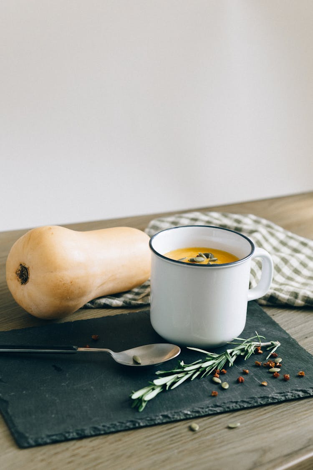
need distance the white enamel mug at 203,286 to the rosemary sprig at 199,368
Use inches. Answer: 2.7
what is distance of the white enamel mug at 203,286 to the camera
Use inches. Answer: 25.1
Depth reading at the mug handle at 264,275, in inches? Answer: 27.6
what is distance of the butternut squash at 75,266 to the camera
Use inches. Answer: 27.7
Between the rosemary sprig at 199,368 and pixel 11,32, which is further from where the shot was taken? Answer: pixel 11,32
